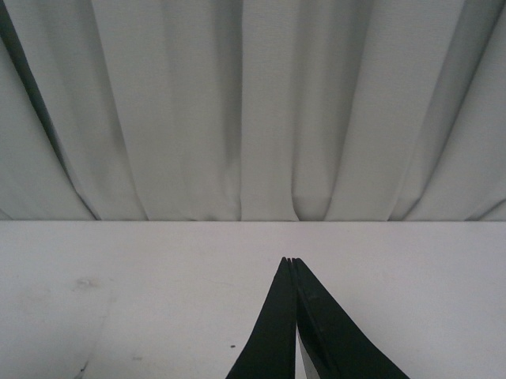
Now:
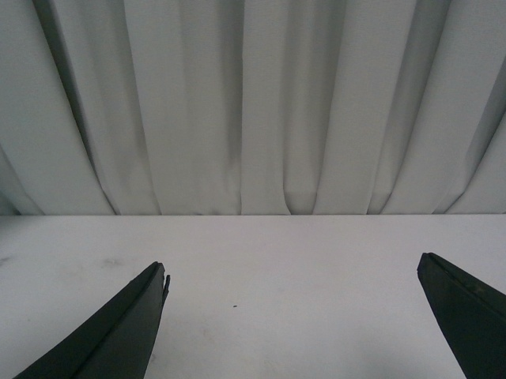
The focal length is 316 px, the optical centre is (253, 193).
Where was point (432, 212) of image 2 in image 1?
[466, 218]
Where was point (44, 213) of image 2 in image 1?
[11, 218]
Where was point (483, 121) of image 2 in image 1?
out of view
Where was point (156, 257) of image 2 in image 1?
[139, 277]
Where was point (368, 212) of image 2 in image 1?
[389, 219]
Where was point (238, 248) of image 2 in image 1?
[237, 264]
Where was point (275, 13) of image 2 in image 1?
out of view
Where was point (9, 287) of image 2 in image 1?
out of view
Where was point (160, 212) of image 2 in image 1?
[146, 218]
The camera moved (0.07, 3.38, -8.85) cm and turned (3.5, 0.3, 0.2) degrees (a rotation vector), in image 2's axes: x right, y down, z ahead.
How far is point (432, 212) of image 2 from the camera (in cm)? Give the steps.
Same point in image 1: (466, 218)
Lens distortion: small
With the camera's turn undone = (466, 218) rotated by (-3.5, -0.3, -0.2) degrees = (465, 237)
Parallax in x = 465 - 432 = 33 px
Pixels from centre = 465 - 253 = 212 px
Depth = (focal length * move right - pixels from centre * move ahead) / parallax = (316 * 0.07 - 212 * (-8.85)) / 33 = (22.12 - (-1876.2)) / 33 = 1898.32 / 33 = 57.5 cm
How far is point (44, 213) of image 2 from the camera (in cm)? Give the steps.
Same point in image 1: (11, 218)
Lens distortion: small
With the camera's turn undone = (11, 218) rotated by (-3.5, -0.3, -0.2) degrees = (7, 239)
Parallax in x = 7 - 44 = -37 px
Pixels from centre = 7 - 253 = -246 px
Depth = (focal length * move right - pixels from centre * move ahead) / parallax = (316 * 0.07 - (-246) * (-8.85)) / (-37) = (22.12 - 2177.1) / (-37) = -2154.98 / (-37) = 58.2 cm
